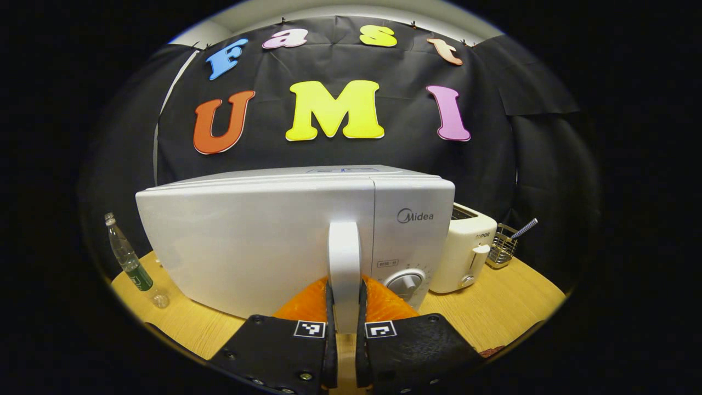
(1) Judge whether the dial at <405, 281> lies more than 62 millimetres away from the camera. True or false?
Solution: true
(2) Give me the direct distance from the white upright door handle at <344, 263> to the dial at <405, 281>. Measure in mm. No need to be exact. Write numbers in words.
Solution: seventy-seven millimetres
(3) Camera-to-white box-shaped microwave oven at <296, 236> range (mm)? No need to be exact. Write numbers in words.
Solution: one hundred thirty-six millimetres
